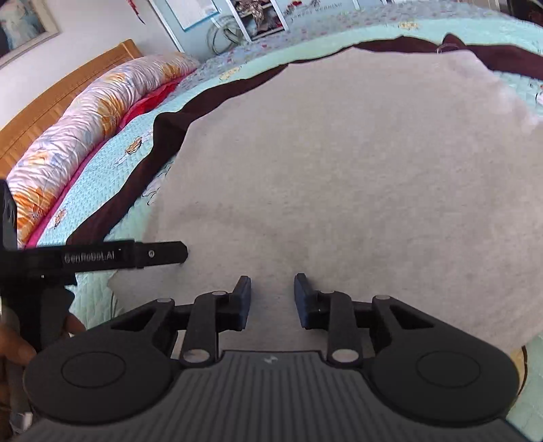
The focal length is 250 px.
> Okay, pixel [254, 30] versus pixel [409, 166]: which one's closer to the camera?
pixel [409, 166]
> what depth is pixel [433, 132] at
0.178 m
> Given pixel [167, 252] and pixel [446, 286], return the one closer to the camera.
pixel [446, 286]
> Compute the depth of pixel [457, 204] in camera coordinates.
0.132 m
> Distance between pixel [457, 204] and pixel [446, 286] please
0.059 m
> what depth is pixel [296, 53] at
0.582 m
